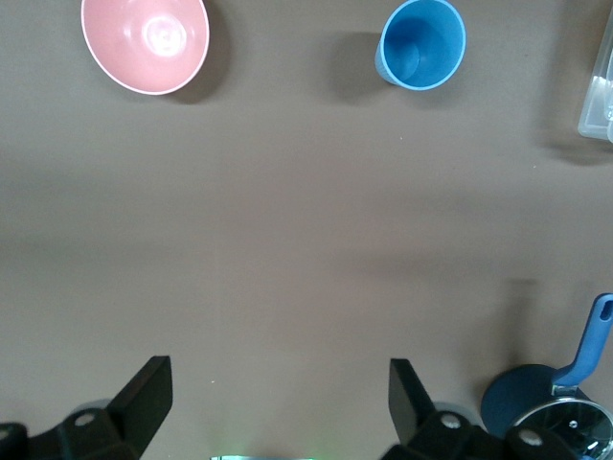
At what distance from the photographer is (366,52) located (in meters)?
0.459

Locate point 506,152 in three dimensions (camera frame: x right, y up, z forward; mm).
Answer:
(268, 107, 499)

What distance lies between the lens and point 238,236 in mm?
527

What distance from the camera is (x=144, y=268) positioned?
539 millimetres

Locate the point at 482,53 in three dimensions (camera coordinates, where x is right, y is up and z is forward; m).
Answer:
(0.218, 0.224, 0.462)

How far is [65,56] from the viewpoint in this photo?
453 mm

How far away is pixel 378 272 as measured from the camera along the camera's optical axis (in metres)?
0.549

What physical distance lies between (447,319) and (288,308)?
0.248 metres

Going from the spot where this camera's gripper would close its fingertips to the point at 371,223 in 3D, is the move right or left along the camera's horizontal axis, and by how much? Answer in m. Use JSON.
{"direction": "right", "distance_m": 0.099}

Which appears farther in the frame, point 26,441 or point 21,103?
point 21,103

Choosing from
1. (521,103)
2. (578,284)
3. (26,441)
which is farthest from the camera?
(578,284)

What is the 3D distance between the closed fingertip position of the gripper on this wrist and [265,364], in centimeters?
46.1

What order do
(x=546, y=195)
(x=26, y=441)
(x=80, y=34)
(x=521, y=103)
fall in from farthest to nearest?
(x=546, y=195)
(x=521, y=103)
(x=80, y=34)
(x=26, y=441)

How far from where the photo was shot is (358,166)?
50.1 cm

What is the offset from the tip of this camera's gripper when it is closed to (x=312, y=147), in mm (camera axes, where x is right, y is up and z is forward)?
(16, 172, 328)

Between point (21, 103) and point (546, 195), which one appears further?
point (546, 195)

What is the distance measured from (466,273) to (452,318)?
0.078 m

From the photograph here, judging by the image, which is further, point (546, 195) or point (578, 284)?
point (578, 284)

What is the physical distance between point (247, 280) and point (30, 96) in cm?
36.8

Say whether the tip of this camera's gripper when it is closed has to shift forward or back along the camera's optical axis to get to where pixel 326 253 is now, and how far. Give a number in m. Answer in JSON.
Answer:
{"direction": "forward", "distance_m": 0.374}

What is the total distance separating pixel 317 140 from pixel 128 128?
9.72 inches

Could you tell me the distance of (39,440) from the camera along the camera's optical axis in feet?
0.339

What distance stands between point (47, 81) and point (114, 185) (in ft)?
0.480

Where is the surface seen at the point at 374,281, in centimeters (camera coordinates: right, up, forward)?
(9.7, -7.4, 55.3)

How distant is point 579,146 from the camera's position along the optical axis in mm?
499

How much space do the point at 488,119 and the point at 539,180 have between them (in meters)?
0.117

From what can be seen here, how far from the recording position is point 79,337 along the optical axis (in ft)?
1.881
